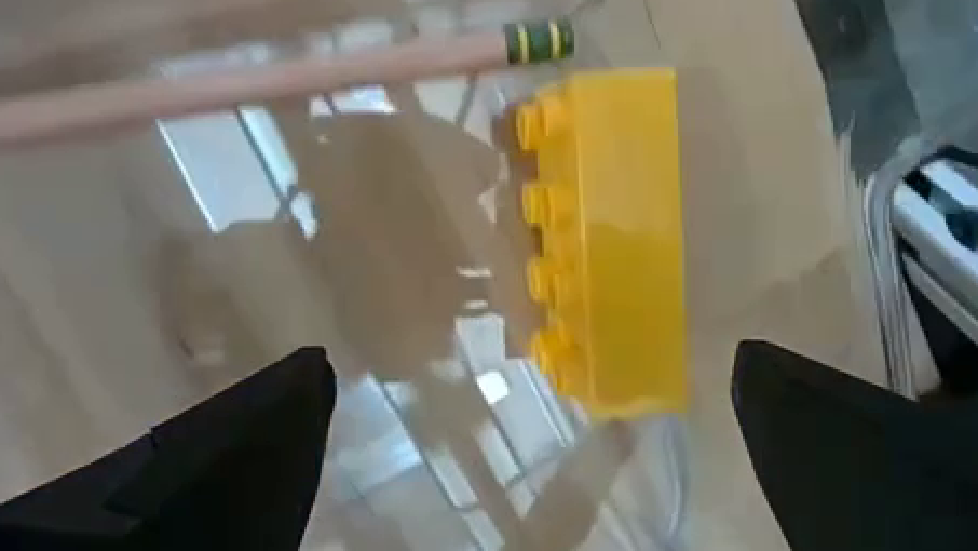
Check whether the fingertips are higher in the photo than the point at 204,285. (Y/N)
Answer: N
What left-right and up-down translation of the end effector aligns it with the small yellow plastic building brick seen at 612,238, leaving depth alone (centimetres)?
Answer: 1.7 right / 1.1 up
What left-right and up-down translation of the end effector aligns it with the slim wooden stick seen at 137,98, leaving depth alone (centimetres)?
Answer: 8.1 left / 3.6 up
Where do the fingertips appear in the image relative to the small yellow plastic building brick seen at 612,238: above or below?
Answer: below
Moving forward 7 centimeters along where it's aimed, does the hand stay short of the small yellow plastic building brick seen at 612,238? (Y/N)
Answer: N
